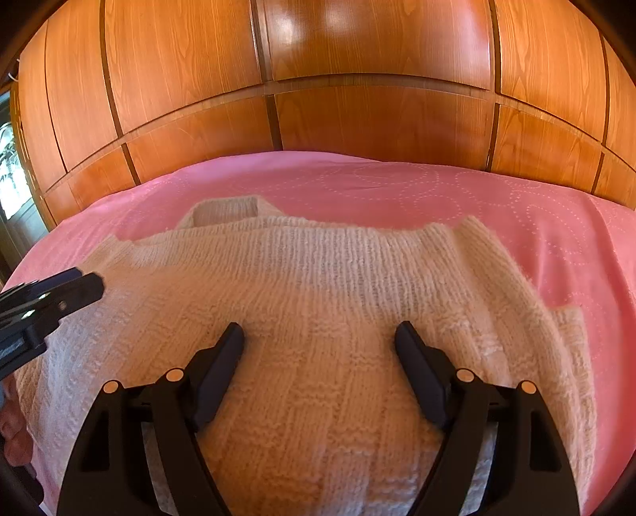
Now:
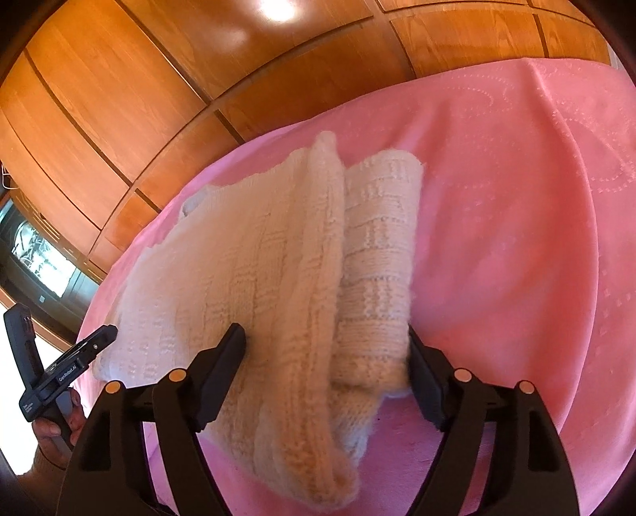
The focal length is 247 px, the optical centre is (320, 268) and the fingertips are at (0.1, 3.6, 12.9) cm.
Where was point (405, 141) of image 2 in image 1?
[538, 273]
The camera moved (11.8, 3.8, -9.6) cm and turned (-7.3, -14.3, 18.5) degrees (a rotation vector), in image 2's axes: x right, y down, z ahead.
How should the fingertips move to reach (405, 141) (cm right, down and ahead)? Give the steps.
Same point in image 1: (538, 273)
Lens distortion: too large to triangulate
Depth by eye ≈ 19.3 cm
Right of the camera ≈ 7.7 cm
Down from the camera ≈ -11.5 cm
Offset = (right, down, depth) − fingertips = (7.7, -11.5, 19.3) − (0.1, 3.6, 12.9) = (7.6, -15.1, 6.4) cm
Is that point where the fingertips would close? no
